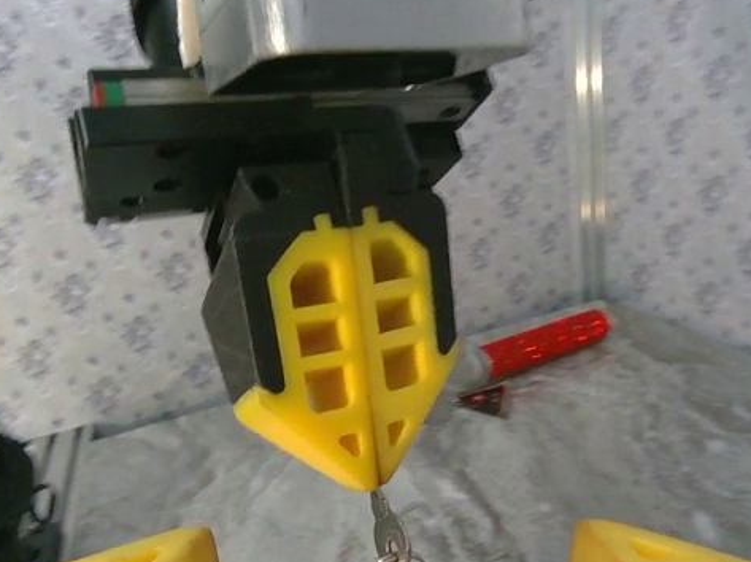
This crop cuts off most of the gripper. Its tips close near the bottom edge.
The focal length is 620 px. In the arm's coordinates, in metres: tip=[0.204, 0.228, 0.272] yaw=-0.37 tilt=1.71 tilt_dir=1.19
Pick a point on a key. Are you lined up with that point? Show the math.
Key: pixel (389, 548)
Where the gripper would land, going straight down: below the picture
Offset right in the picture ≈ -0.005 m
Offset up in the picture ≈ 0.046 m
Picture right, in the arm's axes = (cos(yaw), sin(yaw)) = (cos(-0.37), sin(-0.37)) = (0.932, -0.362)
Picture up, in the arm's axes = (-sin(yaw), cos(yaw)) = (0.362, 0.932)
Move = offset right × picture right + offset up × picture up = -0.005 × (0.932, -0.362) + 0.046 × (0.362, 0.932) = (0.012, 0.045) m
Goal = tip + move = (0.204, 0.228) + (0.012, 0.045) = (0.216, 0.273) m
Distance to move = √(0.012² + 0.045²) = 0.047 m
Lined up (within 0.02 m)? 0.047 ≥ 0.02, so no
